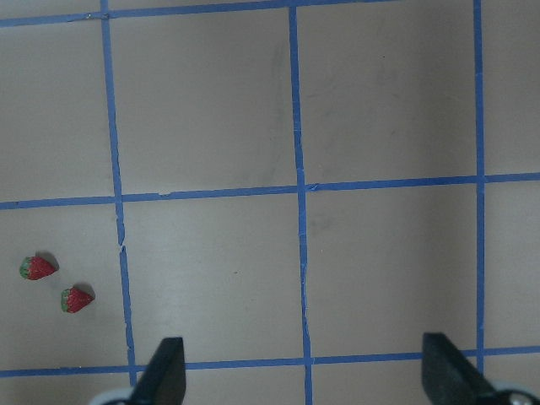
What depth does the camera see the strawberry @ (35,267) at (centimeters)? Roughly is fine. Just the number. 51
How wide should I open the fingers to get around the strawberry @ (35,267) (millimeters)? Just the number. 29
